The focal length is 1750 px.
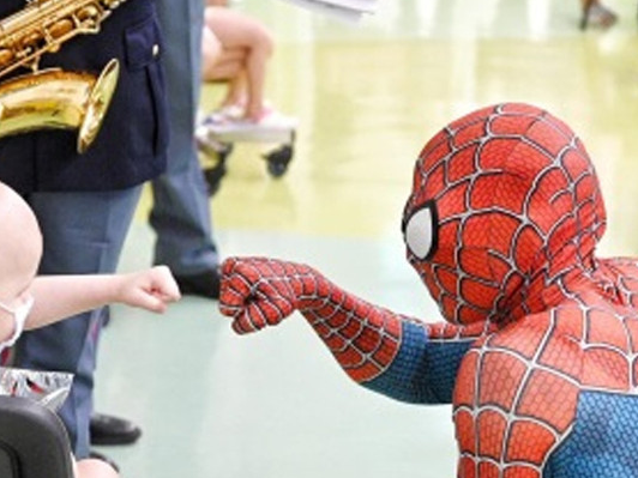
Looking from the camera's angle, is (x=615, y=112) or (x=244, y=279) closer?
(x=244, y=279)

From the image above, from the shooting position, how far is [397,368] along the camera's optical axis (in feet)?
7.73

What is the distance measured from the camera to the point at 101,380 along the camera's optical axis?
4222 mm

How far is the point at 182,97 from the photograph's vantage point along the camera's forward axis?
176 inches

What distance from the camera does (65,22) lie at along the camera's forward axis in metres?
3.01

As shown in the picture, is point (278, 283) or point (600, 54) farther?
point (600, 54)

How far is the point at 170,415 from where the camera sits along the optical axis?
4031 mm

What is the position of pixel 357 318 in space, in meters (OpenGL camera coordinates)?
(0.05, -0.10, -2.32)

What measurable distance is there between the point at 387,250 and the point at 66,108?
7.30ft

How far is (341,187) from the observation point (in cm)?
575

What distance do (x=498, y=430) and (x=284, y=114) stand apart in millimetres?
4633

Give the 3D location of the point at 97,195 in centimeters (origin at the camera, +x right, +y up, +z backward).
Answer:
(-39, 8, -312)

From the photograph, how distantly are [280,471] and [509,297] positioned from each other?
1.75 m

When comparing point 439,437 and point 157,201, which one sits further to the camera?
point 157,201

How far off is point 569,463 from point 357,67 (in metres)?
5.36

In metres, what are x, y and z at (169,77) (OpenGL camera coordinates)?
(-0.38, 0.41, -4.44)

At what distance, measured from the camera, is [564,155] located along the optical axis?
6.72ft

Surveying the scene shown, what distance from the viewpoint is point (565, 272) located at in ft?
6.83

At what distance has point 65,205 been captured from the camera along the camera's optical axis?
122 inches

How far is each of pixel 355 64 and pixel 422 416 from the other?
3.49 meters

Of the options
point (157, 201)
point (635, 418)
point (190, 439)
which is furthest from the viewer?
point (157, 201)

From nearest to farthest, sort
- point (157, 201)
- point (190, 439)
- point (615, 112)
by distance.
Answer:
point (190, 439)
point (157, 201)
point (615, 112)

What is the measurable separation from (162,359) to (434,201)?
92.8 inches
